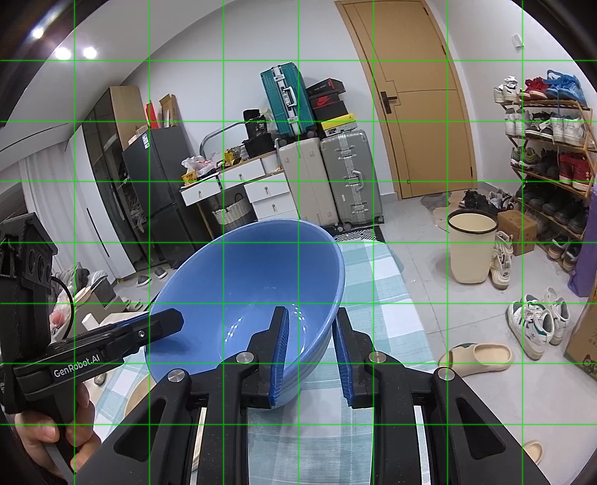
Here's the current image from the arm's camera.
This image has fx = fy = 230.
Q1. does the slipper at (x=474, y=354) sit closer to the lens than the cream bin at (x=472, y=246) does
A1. yes

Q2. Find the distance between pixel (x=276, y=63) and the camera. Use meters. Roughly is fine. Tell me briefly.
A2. Close to 1.7 m.

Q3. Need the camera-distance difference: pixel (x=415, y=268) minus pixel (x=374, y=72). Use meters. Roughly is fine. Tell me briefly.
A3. Estimated -0.5 m.

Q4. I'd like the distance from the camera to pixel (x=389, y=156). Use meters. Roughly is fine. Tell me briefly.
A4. Maybe 2.2 m.

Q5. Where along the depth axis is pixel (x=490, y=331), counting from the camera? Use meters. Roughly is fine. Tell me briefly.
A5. I'd say 0.7 m.

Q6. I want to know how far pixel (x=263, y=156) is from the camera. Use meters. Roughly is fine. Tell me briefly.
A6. Estimated at 1.8 m.

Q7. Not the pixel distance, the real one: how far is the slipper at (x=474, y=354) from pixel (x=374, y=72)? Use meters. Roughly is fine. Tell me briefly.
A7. Close to 2.5 m.

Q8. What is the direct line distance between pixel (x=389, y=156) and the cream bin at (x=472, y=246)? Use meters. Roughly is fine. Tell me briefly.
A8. ~1.7 m

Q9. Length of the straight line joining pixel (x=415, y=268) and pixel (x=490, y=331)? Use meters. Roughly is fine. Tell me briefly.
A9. roughly 0.6 m

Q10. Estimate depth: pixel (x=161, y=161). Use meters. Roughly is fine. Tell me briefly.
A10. Looks like 1.9 m.

